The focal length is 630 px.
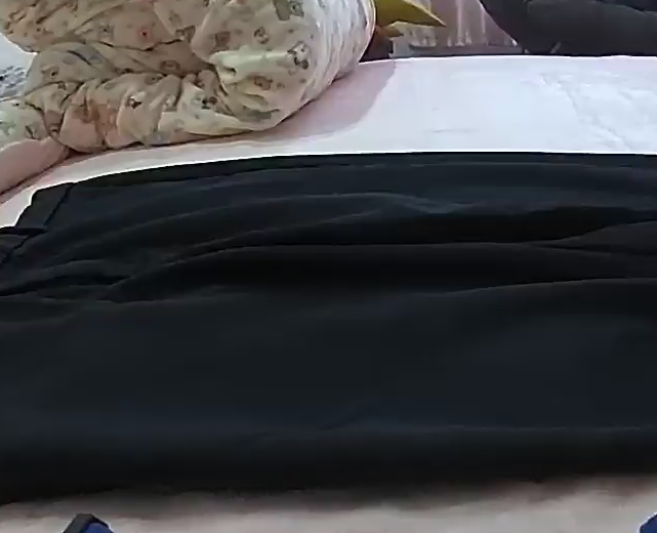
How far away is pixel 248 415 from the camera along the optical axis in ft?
0.696

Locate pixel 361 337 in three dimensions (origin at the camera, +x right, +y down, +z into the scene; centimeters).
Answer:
(1.3, 2.8, 25.1)

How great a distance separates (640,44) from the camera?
140.8cm

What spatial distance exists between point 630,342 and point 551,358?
0.115ft

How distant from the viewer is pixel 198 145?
2.307 feet

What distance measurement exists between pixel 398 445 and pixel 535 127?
1.703 ft

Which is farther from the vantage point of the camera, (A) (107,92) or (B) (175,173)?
(A) (107,92)

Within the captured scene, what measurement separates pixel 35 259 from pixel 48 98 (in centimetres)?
43.0

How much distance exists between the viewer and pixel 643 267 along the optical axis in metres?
0.280

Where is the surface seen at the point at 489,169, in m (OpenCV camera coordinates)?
(0.120, -0.075, 0.466)

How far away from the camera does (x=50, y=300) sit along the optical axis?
0.326m

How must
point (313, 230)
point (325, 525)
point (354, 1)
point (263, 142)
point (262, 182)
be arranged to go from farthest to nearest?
1. point (354, 1)
2. point (263, 142)
3. point (262, 182)
4. point (313, 230)
5. point (325, 525)

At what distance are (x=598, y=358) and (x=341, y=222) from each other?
0.498ft

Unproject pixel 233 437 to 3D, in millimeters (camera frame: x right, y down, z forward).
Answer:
(-29, 51, 187)

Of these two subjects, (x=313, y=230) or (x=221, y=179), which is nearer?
(x=313, y=230)

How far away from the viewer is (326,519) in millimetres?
166

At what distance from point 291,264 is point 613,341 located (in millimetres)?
158

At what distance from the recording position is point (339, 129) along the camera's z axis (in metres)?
0.692

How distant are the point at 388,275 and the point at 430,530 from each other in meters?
0.159

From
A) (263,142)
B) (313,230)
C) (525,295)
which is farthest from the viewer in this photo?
(263,142)

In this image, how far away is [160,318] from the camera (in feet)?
0.932

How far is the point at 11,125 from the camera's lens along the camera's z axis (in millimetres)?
679

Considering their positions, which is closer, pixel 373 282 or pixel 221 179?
pixel 373 282
